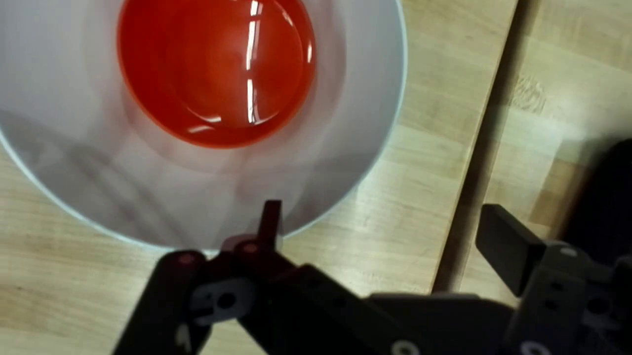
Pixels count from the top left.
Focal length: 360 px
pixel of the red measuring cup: [217, 74]
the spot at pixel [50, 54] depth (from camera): 17.1cm
